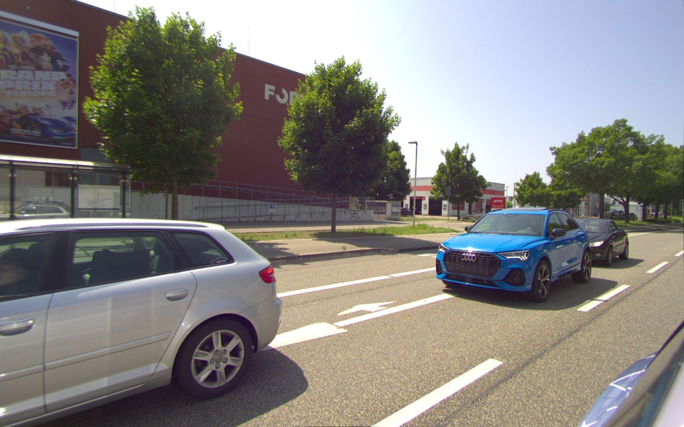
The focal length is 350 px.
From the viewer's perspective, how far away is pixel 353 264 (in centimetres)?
1016

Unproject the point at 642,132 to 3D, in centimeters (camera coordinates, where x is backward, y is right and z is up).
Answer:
(-3528, 3047, 736)

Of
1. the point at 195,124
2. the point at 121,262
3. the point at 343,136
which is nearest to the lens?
the point at 121,262

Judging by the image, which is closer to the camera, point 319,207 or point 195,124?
point 195,124

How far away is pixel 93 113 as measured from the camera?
37.5 feet

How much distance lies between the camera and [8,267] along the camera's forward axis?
2.34 metres

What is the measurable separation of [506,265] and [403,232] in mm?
13325

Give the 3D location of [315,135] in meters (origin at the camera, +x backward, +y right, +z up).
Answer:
(-15.85, -0.99, 3.18)

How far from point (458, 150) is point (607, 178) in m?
15.2

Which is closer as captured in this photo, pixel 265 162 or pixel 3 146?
pixel 3 146

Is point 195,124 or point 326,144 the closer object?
point 195,124

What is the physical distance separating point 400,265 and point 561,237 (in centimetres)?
413

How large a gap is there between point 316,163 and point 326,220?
11.0 m

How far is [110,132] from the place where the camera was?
36.3 feet

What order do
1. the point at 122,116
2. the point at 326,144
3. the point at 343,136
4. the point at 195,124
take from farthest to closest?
1. the point at 343,136
2. the point at 326,144
3. the point at 195,124
4. the point at 122,116

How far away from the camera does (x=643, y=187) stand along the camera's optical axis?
44176mm

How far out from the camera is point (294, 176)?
1680 cm

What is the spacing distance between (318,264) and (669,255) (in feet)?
41.8

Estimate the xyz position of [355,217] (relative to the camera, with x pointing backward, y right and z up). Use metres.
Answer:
(-30.14, 1.53, -0.64)

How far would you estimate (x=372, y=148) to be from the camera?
53.6ft

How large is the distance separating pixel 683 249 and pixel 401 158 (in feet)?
96.4

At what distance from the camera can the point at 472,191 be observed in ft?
126

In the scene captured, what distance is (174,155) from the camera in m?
11.4
